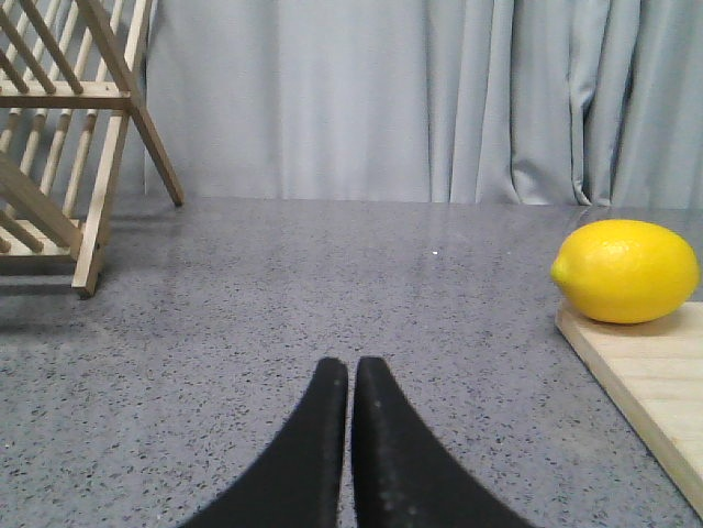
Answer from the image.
Is pixel (9, 102) farther from the camera than pixel (439, 365), or is it the other way around?
A) pixel (439, 365) B) pixel (9, 102)
Answer: B) pixel (9, 102)
Identify whichever of pixel (334, 318) and pixel (234, 272) lies farther from the camera.
A) pixel (234, 272) B) pixel (334, 318)
Answer: A) pixel (234, 272)
Let me know the depth of pixel (281, 327).
A) 1057 mm B) 223 mm C) 629 mm D) 374 mm
Answer: D) 374 mm
Pixel (315, 72) is less than 2000 mm from camera, true?
A) Yes B) No
Answer: A) Yes
Give the depth of pixel (181, 385) relative to the camera.
A) 72 mm B) 149 mm C) 307 mm D) 35 mm
Answer: C) 307 mm
I'm wondering how far pixel (439, 365) is from pixel (9, 102).
A) 869 mm B) 96 mm C) 200 mm D) 417 mm
Answer: D) 417 mm
